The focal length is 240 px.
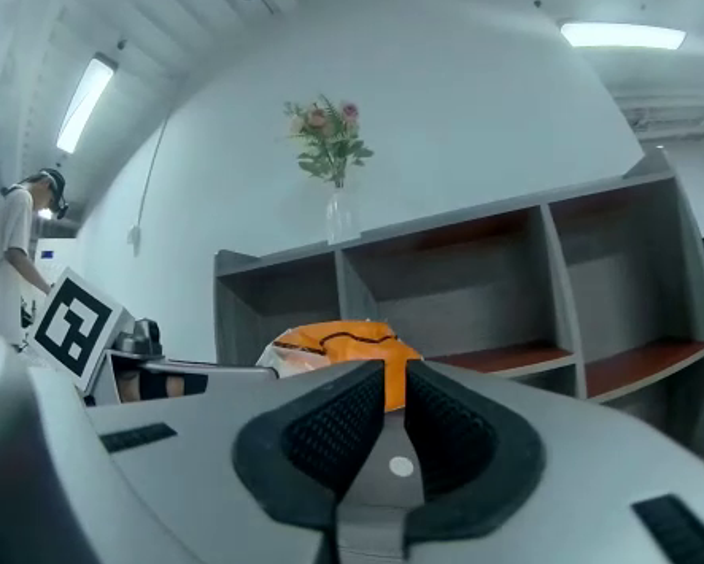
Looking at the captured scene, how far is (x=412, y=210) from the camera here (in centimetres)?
46.5

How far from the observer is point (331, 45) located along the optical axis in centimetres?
63.7

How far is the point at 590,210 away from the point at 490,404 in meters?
0.43

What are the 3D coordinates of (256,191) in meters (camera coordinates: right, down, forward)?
(-0.292, -0.260, 0.680)

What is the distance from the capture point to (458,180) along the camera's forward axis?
0.42 m

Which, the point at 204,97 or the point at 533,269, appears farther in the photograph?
the point at 204,97

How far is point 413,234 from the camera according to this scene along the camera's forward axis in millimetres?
345

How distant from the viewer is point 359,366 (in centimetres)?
10.9

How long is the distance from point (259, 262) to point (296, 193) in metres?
0.25

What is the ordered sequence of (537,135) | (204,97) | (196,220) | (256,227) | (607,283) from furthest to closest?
(204,97) > (196,220) > (256,227) > (537,135) > (607,283)

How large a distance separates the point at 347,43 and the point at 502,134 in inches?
26.27

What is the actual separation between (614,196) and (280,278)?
67.5 centimetres

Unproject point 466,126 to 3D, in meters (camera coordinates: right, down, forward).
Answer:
(0.244, -0.342, 0.418)

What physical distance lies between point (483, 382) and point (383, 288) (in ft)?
1.30

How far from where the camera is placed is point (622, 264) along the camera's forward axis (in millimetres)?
269

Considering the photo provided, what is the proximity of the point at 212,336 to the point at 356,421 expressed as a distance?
2.508 feet

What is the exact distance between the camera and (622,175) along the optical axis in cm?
26.0

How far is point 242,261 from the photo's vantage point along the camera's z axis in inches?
22.76

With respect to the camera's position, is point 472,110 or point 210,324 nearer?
point 472,110

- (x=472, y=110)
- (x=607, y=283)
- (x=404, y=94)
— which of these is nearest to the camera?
(x=607, y=283)

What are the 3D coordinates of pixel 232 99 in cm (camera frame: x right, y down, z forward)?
(-56.5, -76.8, 85.3)

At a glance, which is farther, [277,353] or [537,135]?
[537,135]

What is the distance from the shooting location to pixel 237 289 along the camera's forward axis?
556 mm
